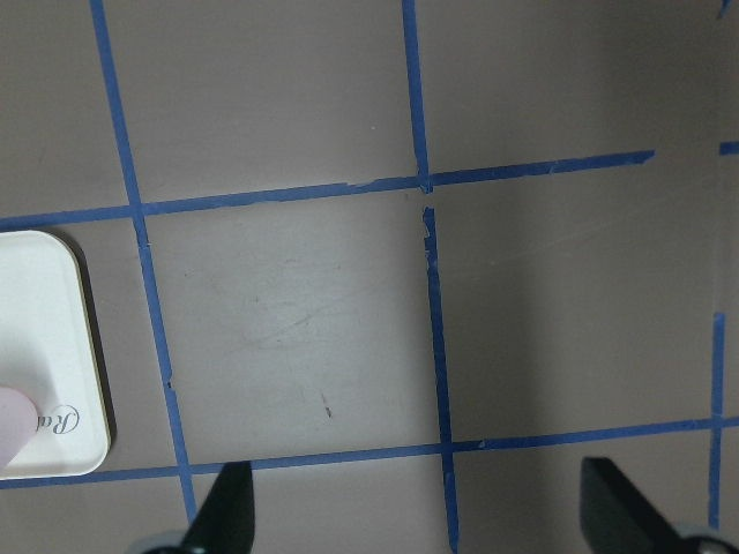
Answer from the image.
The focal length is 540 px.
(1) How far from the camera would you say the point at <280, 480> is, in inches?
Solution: 19.5 in
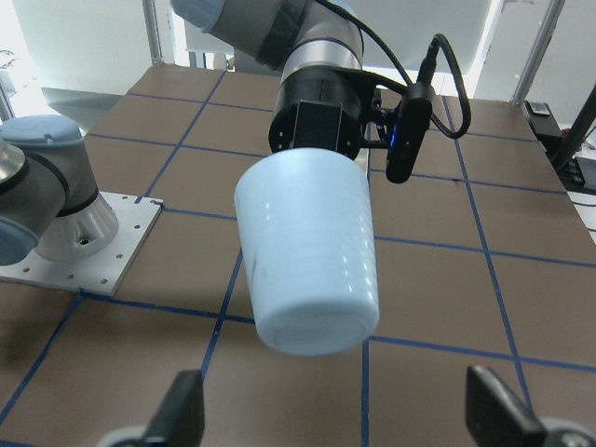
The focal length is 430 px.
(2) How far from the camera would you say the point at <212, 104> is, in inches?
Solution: 49.6 in
